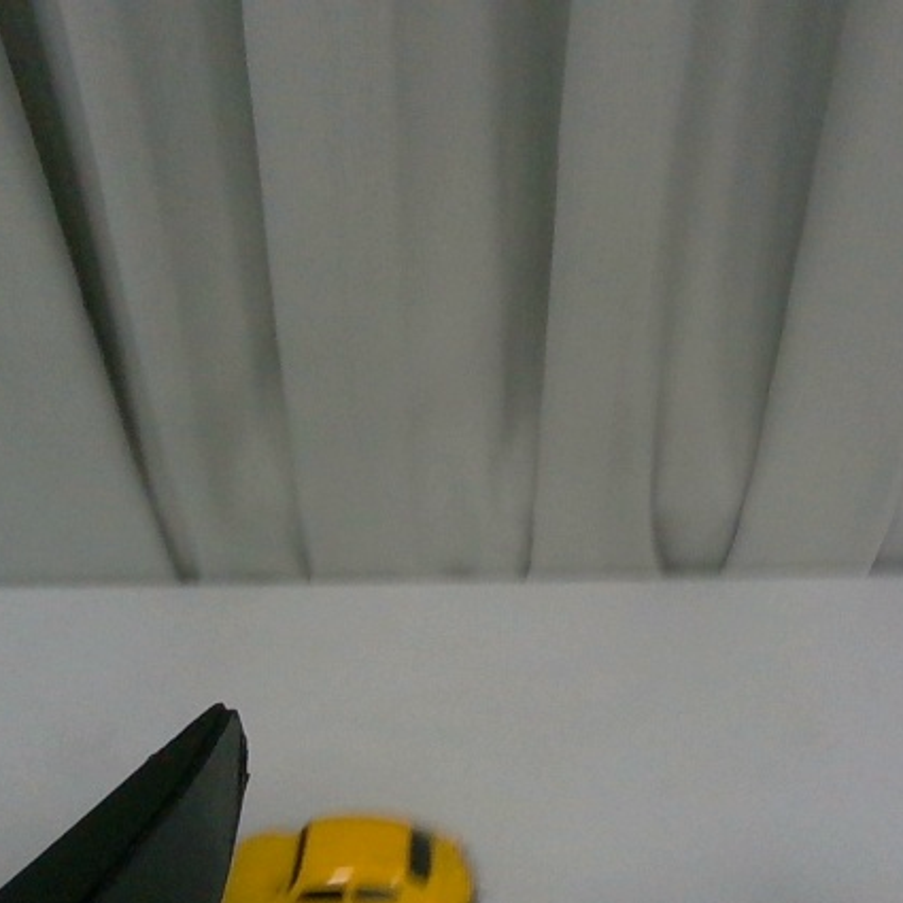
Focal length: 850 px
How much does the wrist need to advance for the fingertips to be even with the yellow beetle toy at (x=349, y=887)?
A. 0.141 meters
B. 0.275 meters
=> A.
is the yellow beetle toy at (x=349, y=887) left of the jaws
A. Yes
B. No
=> A.
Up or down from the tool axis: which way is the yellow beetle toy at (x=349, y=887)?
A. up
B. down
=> B.
